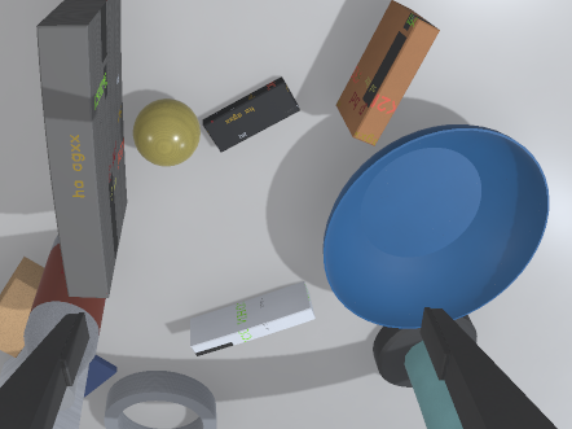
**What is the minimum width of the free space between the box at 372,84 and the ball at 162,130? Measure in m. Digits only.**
0.084

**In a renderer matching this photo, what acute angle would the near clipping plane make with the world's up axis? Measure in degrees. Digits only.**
56

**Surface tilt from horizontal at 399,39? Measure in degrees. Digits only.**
89

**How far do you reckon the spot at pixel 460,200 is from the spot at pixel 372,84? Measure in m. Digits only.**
0.130

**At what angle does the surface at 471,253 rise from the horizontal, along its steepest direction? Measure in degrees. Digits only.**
41

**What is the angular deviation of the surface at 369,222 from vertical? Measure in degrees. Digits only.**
90

